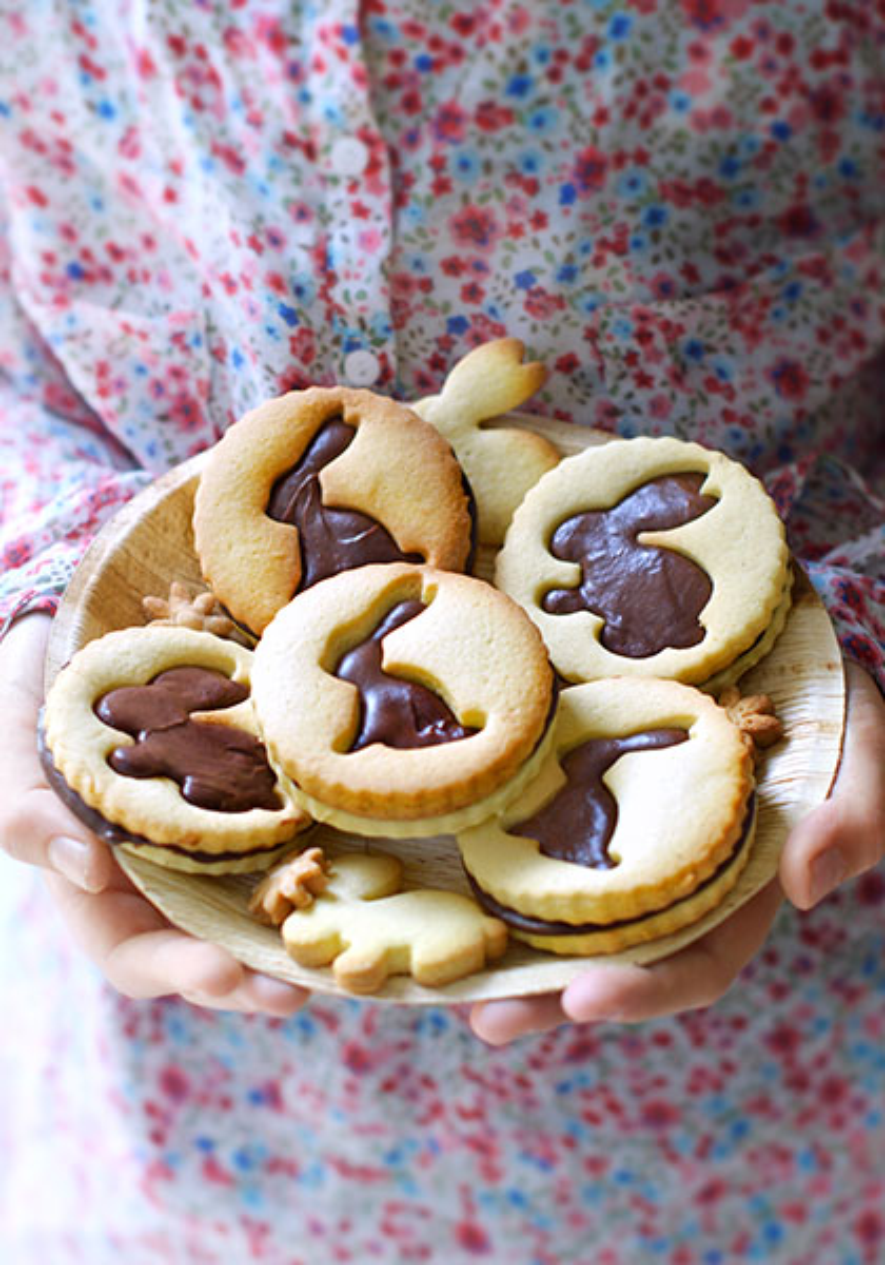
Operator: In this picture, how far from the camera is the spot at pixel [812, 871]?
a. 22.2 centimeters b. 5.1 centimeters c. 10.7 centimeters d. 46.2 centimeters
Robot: d. 46.2 centimeters
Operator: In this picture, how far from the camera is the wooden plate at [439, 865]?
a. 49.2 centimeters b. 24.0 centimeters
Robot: a. 49.2 centimeters
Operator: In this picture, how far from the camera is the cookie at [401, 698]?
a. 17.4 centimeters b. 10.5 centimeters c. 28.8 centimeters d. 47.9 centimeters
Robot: d. 47.9 centimeters
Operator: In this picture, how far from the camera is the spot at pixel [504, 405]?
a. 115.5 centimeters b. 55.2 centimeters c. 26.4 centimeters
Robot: b. 55.2 centimeters
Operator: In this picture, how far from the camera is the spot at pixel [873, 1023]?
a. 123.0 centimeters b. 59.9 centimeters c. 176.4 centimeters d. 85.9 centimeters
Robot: b. 59.9 centimeters
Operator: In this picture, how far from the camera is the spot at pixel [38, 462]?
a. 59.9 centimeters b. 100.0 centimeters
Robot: a. 59.9 centimeters
